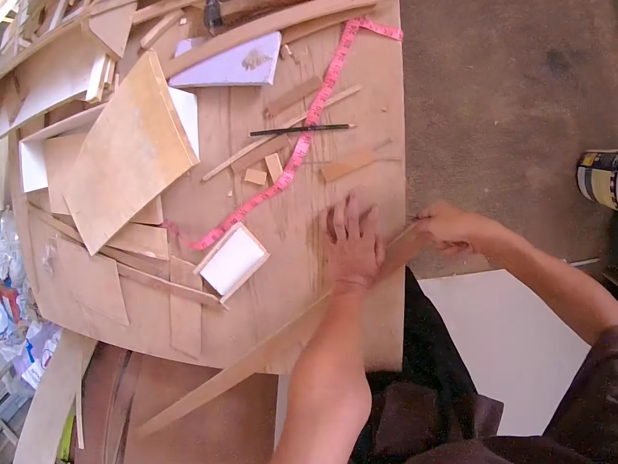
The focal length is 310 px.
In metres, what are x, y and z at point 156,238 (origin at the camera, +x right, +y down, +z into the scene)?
(-0.297, 0.016, 0.534)

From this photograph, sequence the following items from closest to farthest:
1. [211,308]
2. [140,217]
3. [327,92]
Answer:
1. [327,92]
2. [140,217]
3. [211,308]

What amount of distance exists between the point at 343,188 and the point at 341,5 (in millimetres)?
294

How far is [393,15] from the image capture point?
389 millimetres

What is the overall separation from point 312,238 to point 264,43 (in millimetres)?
325

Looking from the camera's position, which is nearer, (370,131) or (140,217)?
(370,131)

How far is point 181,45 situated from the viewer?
1.421 feet

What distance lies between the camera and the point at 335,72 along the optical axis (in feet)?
1.40

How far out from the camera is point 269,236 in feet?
1.71

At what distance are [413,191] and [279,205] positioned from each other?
794 millimetres

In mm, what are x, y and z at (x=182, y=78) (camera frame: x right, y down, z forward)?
(-230, -252, 445)

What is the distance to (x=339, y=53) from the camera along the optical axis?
0.42m

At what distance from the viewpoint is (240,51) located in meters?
0.41

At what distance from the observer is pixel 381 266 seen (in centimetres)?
48.0

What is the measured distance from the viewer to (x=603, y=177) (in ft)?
2.47

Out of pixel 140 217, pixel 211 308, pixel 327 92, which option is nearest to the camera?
pixel 327 92

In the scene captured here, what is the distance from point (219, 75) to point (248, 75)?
0.05 m

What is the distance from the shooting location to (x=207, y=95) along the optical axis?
463mm

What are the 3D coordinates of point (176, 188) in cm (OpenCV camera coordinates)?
(-24.3, -7.4, 51.3)

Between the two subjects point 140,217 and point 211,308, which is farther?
point 211,308

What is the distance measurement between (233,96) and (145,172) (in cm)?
19.9

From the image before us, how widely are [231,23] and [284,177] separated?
271 millimetres
